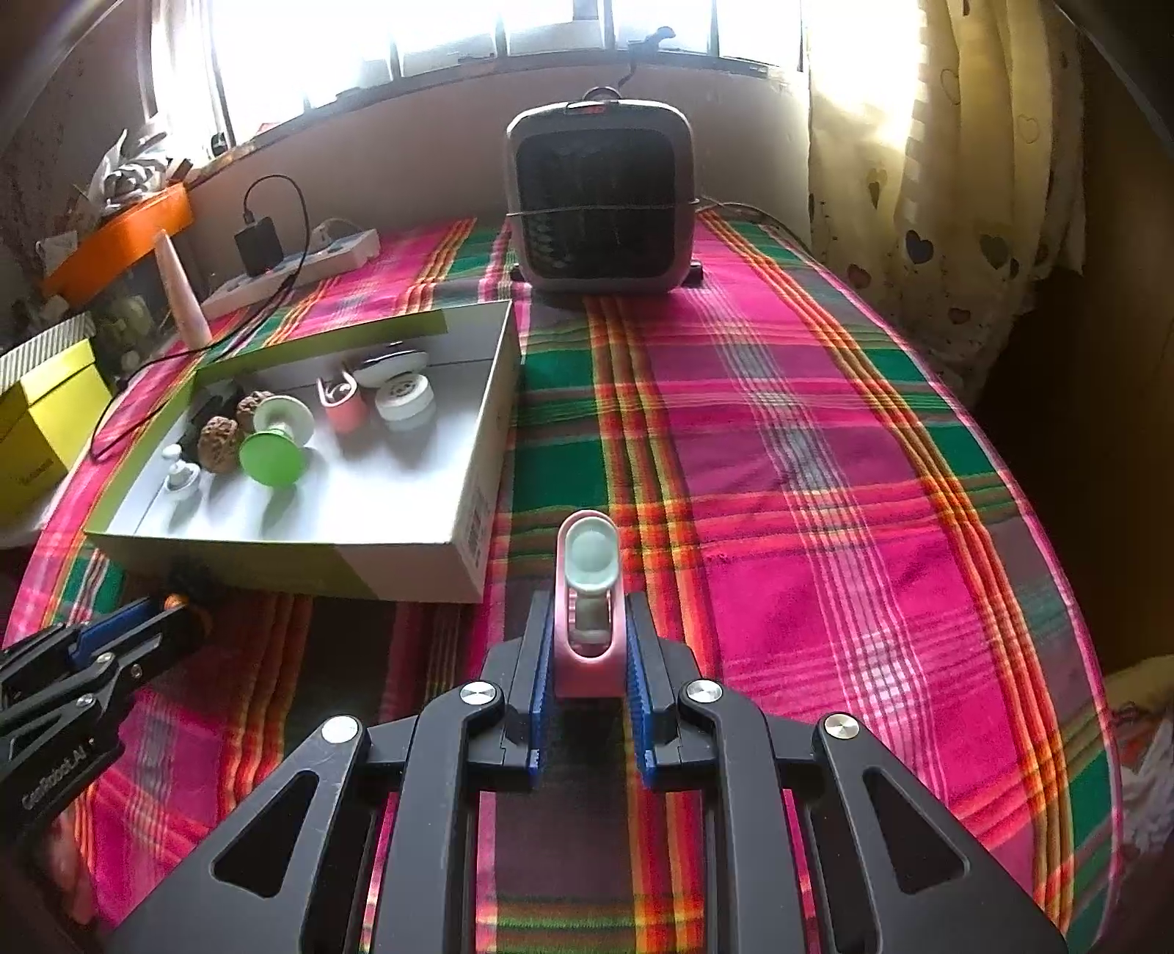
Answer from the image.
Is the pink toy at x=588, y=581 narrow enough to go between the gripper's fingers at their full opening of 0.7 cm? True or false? False
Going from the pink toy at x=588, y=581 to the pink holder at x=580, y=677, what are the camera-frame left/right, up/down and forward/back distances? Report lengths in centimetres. 0.2 cm to the left, 2.2 cm down, 1.0 cm back
